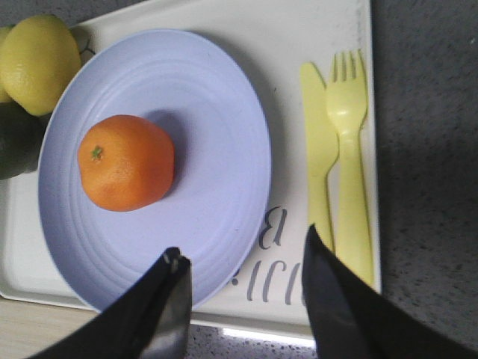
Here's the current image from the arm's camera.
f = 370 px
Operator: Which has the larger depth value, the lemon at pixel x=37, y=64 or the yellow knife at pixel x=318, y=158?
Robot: lemon
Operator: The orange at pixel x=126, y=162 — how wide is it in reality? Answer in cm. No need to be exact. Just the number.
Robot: 7
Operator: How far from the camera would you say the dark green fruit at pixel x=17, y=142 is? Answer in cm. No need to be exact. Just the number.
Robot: 33
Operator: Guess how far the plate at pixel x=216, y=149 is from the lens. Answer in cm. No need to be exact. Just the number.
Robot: 29
